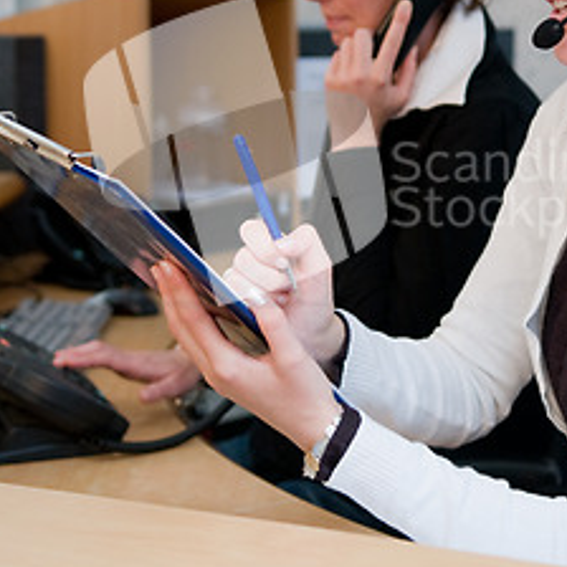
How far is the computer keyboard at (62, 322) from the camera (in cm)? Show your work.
Opposite edges: (0, 325), (111, 318)
Actual size ≈ 13.9 cm
Size in pixels = √((111 - 0)² + (325 - 318)²) = 111 px
Focal length ≈ 1290 px
Distance = focal length × actual size / size in pixels = 1290 × 13.9 / 111 = 161.5 cm
